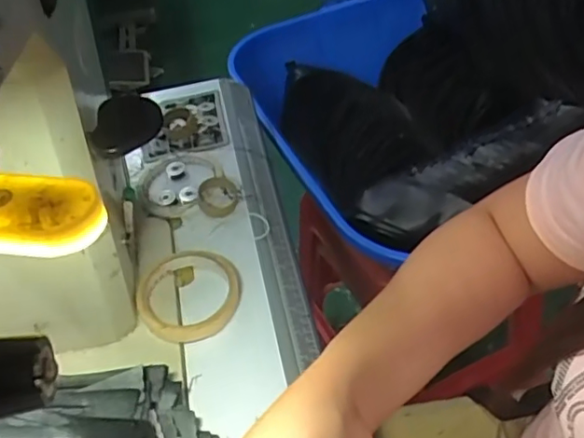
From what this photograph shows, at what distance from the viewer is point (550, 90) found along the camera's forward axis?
0.752m

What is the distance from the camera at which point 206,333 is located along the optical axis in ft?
1.624

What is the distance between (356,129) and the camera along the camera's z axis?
0.813 meters

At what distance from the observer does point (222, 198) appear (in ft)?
1.971

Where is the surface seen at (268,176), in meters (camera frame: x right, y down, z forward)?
(-0.026, -0.047, 0.648)

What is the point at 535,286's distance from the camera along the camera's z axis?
0.440 meters

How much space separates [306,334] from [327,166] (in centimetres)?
33.5

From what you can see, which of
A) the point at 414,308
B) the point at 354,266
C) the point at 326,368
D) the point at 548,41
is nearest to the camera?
the point at 326,368

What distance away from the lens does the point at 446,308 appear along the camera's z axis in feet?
1.267

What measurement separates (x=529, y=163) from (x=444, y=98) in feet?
0.675

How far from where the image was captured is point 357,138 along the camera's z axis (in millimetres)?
801

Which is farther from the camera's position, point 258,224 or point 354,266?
point 354,266

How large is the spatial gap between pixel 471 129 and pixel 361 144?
0.164 m

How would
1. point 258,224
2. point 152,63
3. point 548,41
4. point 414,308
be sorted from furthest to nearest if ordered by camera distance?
point 152,63 → point 548,41 → point 258,224 → point 414,308

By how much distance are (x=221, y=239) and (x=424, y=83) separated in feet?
1.626

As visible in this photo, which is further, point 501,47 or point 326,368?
point 501,47

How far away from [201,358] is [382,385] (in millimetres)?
221

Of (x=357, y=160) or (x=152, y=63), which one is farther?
(x=152, y=63)

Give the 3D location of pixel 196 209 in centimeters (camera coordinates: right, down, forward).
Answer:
(-9.6, -1.0, 59.5)

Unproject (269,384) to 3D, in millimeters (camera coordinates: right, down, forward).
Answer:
(-20, 145, 516)

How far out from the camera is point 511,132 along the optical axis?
2.446 ft

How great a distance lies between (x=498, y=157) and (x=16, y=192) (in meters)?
0.627

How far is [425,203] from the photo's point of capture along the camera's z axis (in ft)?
2.231
